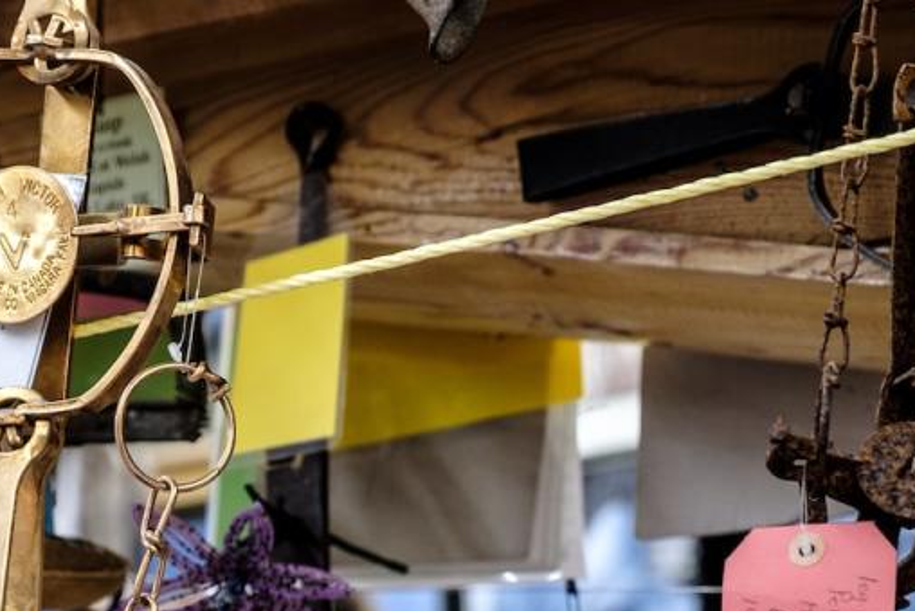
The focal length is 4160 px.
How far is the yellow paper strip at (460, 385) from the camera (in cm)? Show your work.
Edges: (342, 388), (583, 388)
Actual span ~ 11.8 cm
Span in the image = 583 - 342 = 241 px
Distance = focal length * actual span / span in the image = 4160 * 11.8 / 241 = 203.7 cm
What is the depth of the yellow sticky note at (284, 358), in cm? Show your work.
Edges: (293, 249), (284, 448)
Actual span ~ 8.4 cm
Span in the image = sqrt((293 - 284)**2 + (448 - 249)**2) = 199 px
Distance = focal length * actual span / span in the image = 4160 * 8.4 / 199 = 175.6 cm
